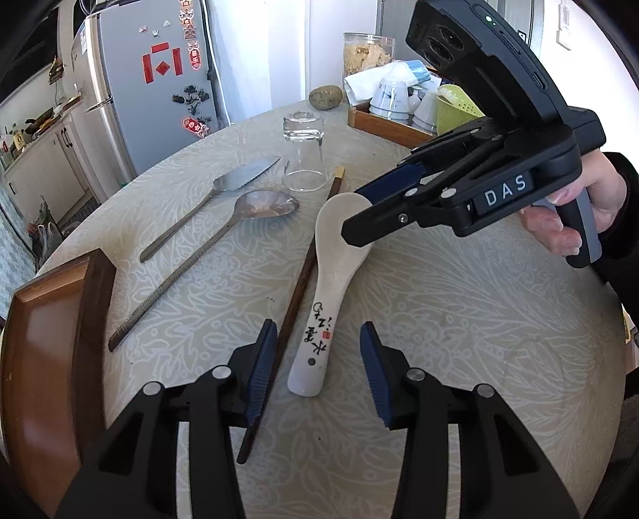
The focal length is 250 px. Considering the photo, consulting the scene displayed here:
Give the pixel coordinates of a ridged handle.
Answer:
(179, 273)

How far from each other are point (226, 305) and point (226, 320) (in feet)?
0.03

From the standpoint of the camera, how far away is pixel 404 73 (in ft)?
0.94

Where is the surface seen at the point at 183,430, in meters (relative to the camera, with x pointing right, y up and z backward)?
(-0.072, -0.090, -0.094)

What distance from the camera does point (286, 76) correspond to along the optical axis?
0.64 metres

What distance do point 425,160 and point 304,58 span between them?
81.1 centimetres

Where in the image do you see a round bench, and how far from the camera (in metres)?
[439,319], 0.137 metres

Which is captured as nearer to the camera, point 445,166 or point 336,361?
point 336,361

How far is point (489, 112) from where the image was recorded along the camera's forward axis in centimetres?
10.5

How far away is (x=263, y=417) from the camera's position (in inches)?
4.08

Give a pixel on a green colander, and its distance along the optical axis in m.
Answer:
[453, 114], 0.212 m

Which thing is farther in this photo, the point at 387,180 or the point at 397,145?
the point at 397,145

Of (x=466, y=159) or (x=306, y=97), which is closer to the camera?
(x=466, y=159)

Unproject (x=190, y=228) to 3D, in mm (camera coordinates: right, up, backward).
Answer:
(-106, 29, -184)

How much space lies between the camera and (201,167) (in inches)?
9.73

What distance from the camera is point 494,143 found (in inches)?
3.40

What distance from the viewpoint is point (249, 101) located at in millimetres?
685

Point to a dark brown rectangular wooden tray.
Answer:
[48,339]

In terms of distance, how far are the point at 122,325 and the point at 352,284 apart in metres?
0.16

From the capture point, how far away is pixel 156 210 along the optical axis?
20.3 centimetres

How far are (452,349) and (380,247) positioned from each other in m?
0.09
